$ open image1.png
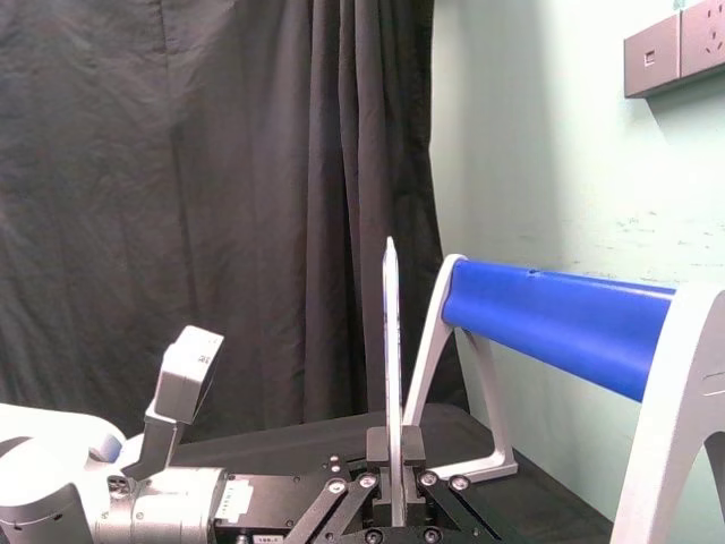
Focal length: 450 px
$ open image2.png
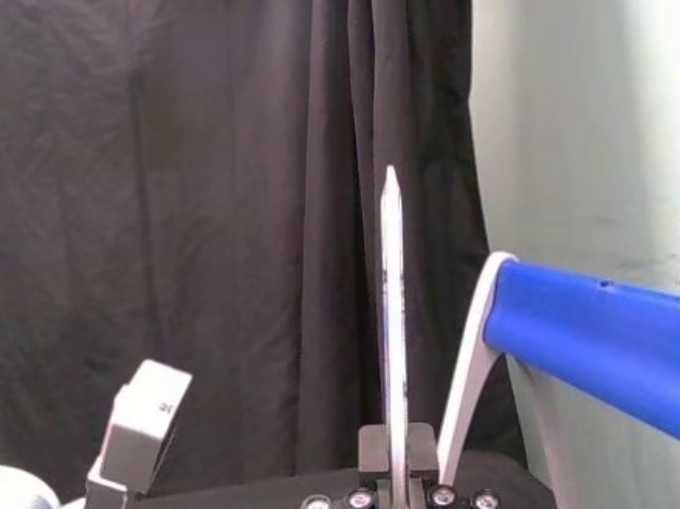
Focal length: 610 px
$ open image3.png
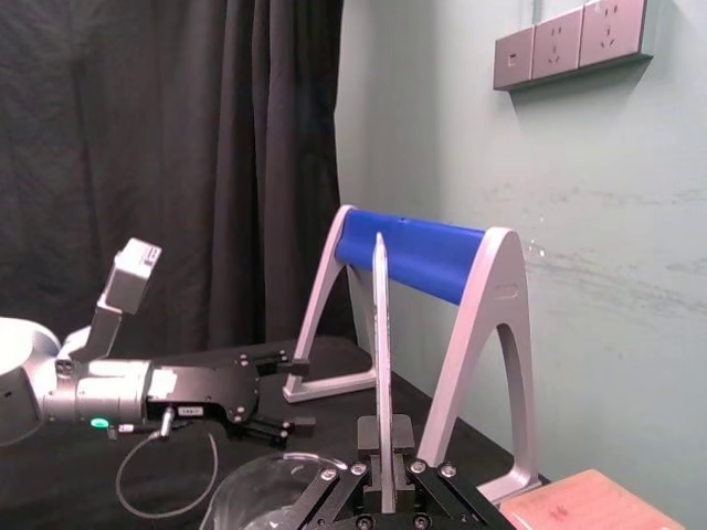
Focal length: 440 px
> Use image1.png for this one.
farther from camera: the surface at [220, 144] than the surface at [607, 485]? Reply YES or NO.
YES
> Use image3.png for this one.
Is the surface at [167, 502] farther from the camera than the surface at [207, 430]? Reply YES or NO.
NO
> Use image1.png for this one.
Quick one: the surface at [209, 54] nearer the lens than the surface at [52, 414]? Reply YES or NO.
NO
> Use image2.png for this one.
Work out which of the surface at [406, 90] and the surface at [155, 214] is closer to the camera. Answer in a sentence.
The closer one is the surface at [406, 90].
